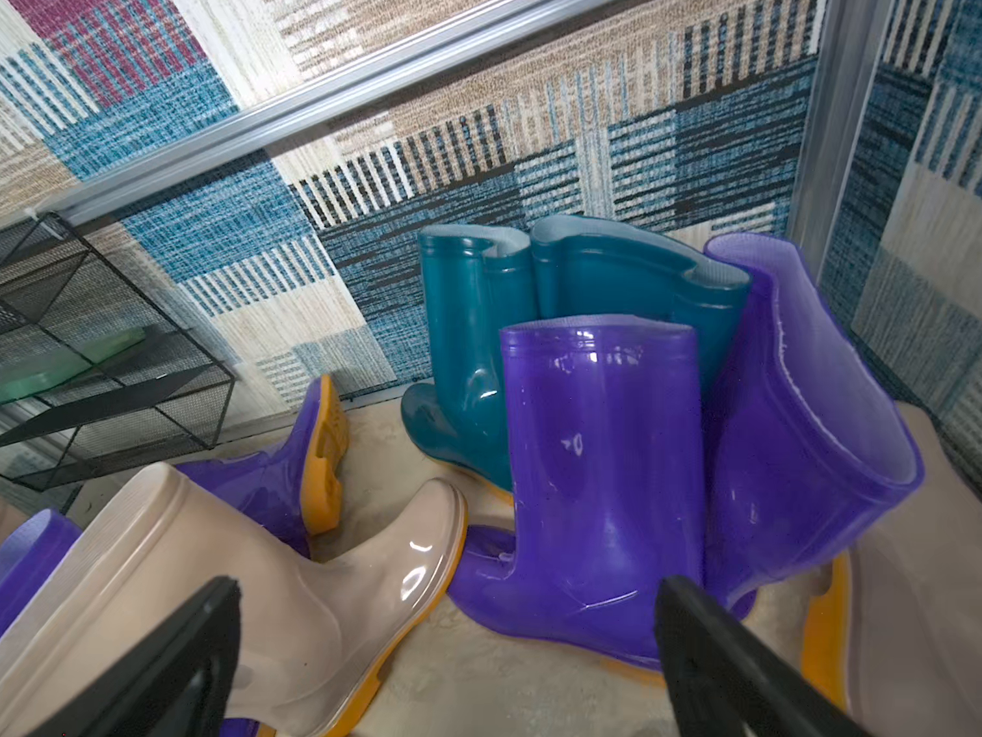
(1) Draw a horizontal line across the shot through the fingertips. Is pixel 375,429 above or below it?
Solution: Above.
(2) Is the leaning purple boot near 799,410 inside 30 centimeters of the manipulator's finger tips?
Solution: yes
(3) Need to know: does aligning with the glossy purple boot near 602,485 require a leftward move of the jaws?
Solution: no
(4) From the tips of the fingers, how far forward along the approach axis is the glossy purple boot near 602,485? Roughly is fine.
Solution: 19 centimeters.
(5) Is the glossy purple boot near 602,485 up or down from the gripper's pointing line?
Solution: Down.
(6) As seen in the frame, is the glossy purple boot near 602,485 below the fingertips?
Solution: No.
